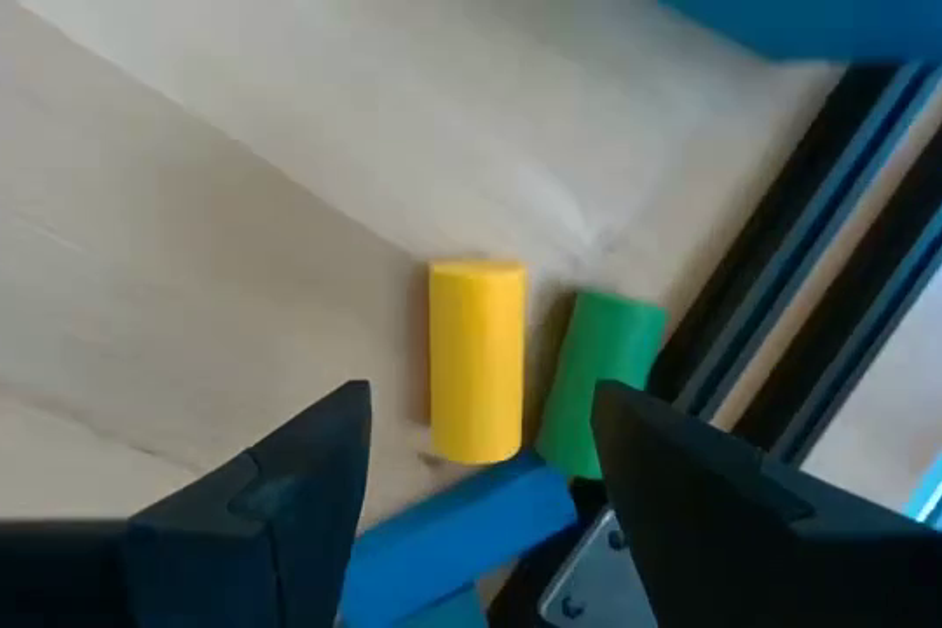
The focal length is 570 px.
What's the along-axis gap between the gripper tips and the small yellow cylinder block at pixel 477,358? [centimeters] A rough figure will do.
6
